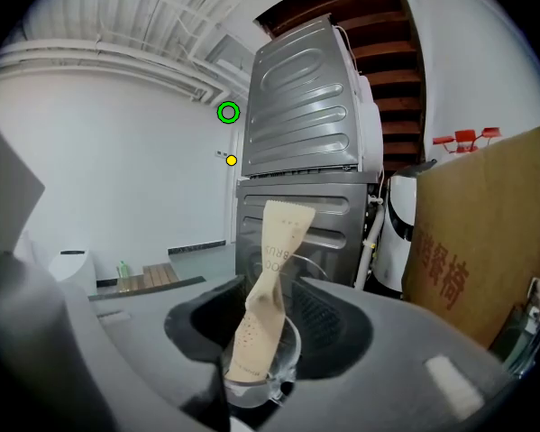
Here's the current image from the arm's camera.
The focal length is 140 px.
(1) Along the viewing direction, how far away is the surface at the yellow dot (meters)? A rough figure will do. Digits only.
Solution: 2.1
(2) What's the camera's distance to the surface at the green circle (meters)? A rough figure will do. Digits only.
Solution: 1.9
